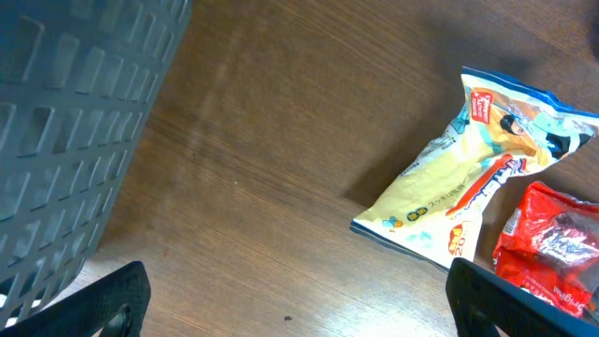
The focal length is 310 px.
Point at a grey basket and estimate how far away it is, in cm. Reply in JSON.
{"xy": [88, 50], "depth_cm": 15.8}
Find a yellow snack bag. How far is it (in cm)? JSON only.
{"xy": [517, 130], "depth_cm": 23.5}
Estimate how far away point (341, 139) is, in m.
0.315
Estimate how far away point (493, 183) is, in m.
0.253
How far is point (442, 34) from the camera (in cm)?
30.5
